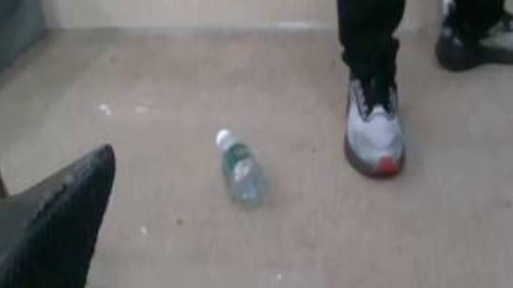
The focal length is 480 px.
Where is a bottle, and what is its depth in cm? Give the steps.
Pixel: (243, 175)
Endpoints: (228, 131), (254, 207)
Span in pixels = √((254 - 228)² + (207 - 131)²) = 80 px
Real span ≈ 15.0 cm
Depth = focal length · real span / span in pixels = 480 · 15.0 / 80 = 90.0 cm
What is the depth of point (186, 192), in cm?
88.7
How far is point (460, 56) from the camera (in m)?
1.16
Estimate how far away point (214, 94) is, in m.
1.16
